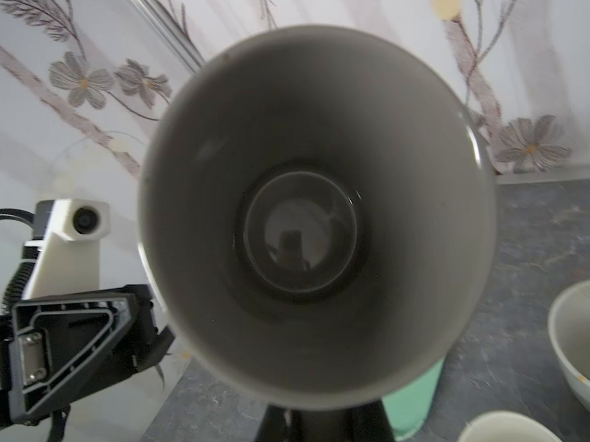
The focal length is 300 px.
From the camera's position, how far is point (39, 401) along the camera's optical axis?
8.16 inches

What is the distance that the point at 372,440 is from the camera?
0.065 m

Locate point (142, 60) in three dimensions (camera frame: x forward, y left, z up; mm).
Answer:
(669, 329, 330)

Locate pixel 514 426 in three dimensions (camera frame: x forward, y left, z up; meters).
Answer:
(0.219, -0.164, -0.143)

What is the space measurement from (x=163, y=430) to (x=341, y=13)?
0.780 m

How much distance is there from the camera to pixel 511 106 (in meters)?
0.412

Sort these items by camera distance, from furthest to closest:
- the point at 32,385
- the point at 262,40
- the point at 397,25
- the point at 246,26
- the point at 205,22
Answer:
1. the point at 205,22
2. the point at 246,26
3. the point at 397,25
4. the point at 32,385
5. the point at 262,40

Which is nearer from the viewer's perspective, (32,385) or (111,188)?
(32,385)

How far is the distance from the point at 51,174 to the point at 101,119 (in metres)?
0.133

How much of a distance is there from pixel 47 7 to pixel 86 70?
4.28 inches

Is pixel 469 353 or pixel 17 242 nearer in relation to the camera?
pixel 469 353

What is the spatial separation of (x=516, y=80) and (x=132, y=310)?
51.0 cm

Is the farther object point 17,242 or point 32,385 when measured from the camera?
point 17,242

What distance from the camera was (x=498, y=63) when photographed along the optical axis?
383 millimetres

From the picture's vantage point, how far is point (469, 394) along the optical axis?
1.082ft

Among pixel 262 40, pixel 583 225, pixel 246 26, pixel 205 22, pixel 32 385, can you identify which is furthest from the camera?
pixel 205 22

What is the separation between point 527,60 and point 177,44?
26.86 inches

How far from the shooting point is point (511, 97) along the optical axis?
1.322 feet

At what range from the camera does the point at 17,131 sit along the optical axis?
573 millimetres

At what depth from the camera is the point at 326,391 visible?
0.061 m

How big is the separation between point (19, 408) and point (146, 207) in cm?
22.1

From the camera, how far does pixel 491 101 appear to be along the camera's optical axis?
42.4 centimetres

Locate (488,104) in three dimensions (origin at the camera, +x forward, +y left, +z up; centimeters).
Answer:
(43.0, -30.1, 17.0)
